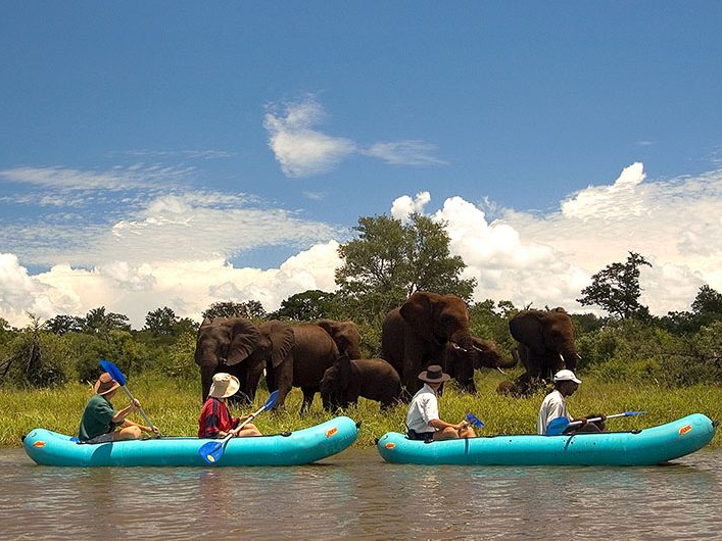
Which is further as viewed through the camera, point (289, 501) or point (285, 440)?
point (285, 440)

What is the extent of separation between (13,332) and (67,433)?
1630 centimetres

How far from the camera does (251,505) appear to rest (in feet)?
28.6

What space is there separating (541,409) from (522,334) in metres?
9.03

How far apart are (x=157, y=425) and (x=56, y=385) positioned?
9.69 m

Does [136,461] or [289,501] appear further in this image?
[136,461]

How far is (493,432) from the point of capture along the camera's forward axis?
14577 millimetres

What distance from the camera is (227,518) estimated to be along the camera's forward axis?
804 cm

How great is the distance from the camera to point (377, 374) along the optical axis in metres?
16.8

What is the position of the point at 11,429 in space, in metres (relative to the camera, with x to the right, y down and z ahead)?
(-5.39, 2.45, 15.68)

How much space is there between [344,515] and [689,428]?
4.74 m

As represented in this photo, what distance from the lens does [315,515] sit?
26.6ft

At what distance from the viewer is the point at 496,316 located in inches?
1413

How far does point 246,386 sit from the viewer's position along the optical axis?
18.1 metres

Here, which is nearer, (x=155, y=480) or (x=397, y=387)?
(x=155, y=480)

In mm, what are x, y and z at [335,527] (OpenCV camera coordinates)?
(-190, 1914, 7577)

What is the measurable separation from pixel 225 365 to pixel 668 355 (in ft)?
31.1

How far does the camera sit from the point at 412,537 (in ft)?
23.4

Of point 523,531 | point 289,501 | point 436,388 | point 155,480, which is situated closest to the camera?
point 523,531

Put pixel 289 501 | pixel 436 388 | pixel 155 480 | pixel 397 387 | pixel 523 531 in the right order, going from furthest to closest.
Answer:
pixel 397 387 > pixel 436 388 > pixel 155 480 > pixel 289 501 > pixel 523 531

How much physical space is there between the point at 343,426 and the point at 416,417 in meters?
0.93

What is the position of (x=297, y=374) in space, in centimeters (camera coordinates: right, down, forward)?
(-117, 192, 1886)

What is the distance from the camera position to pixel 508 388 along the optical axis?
20260mm
